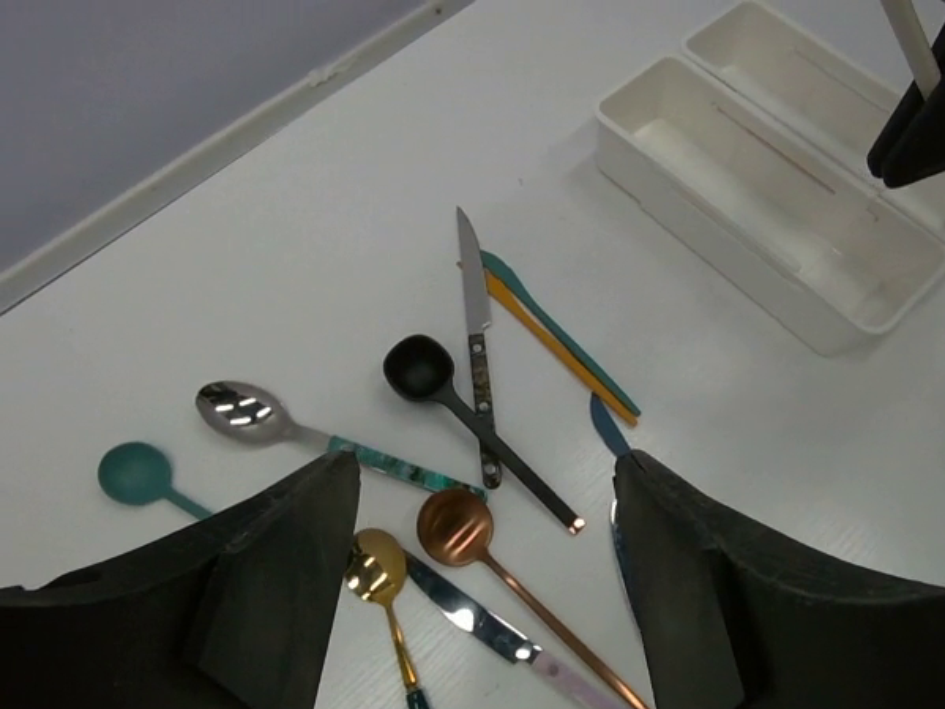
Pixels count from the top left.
To push the teal handle located at (493, 261) away from the teal spoon located at (134, 469), should I put my hand on the right or left side of the teal handle located at (493, 261), as seen from the camera?
Answer: left
Is it wrong to say that the teal handle located at (493, 261) sits left of the teal spoon located at (134, 469) from the camera's point of view?
Answer: yes
In a left-right flipped copy of this picture, which side would the silver spoon located at (243, 411) be on relative to the copper spoon located at (453, 520), left or right?
Answer: right
Shove the copper spoon located at (453, 520) away from the silver spoon located at (243, 411): does it go right or left in this picture?
Answer: right
